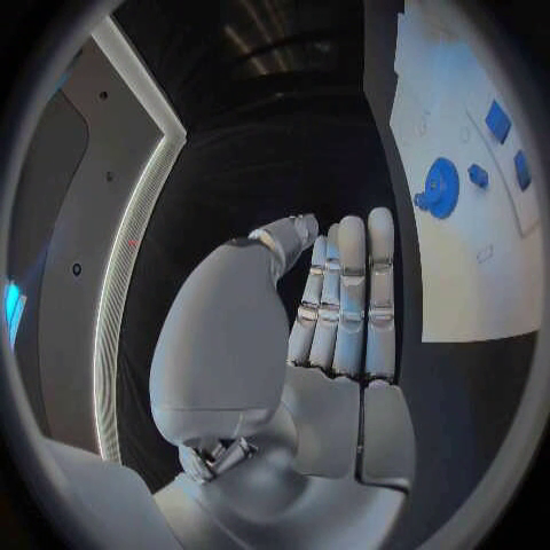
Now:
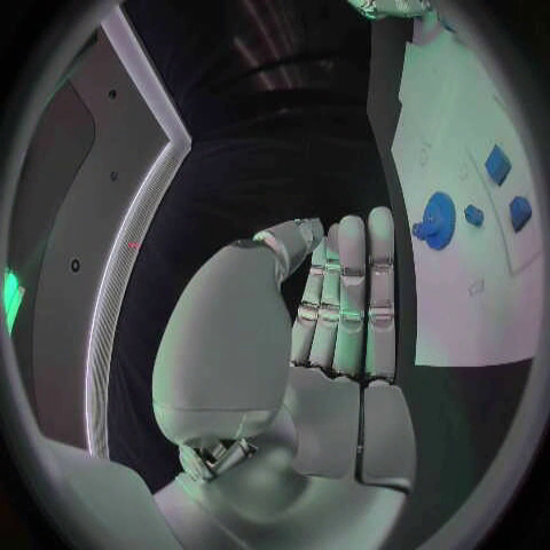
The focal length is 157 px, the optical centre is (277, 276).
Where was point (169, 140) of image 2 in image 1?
[163, 134]
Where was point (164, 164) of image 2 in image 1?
[160, 159]
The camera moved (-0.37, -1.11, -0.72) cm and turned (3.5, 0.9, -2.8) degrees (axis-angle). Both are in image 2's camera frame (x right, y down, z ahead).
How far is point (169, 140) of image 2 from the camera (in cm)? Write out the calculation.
In image 1: (163, 134)
Lens distortion: too large to triangulate
Depth: about 100.5 cm
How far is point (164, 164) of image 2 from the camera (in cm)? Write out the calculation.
In image 1: (160, 159)
Lens distortion: too large to triangulate
Depth: about 103.1 cm
